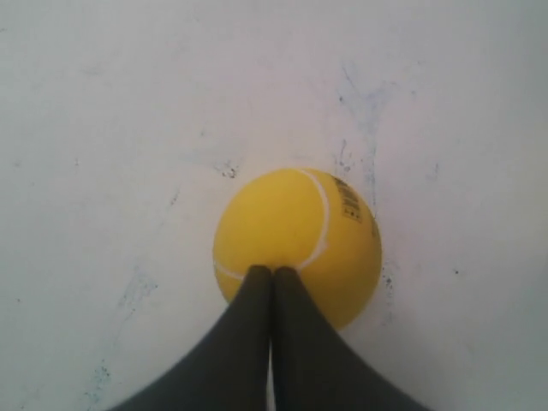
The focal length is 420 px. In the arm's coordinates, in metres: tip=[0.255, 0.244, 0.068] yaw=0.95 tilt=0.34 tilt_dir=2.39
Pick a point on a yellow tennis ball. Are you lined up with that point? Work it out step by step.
Yellow tennis ball: at (295, 231)
Spot straight below the gripper: (262, 261)
Gap right in the image ≈ 0.009 m
Gap up in the image ≈ 0.018 m
Image right, in the arm's axes = (cos(yaw), sin(yaw)) = (cos(0.95), sin(0.95)) = (0.582, 0.813)
Image up, in the arm's axes = (-sin(yaw), cos(yaw)) = (-0.813, 0.582)
Move = gap right · image right + gap up · image up = 0.009 · (0.582, 0.813) + 0.018 · (-0.813, 0.582) = (-0.009, 0.018) m
New position = tip + move = (0.255, 0.244) + (-0.009, 0.018) = (0.246, 0.262) m
Length of the move = √((-0.009)² + 0.018²) = 0.02012 m
Lined up (within 0.02 m)? 0.02012 ≥ 0.02, so no
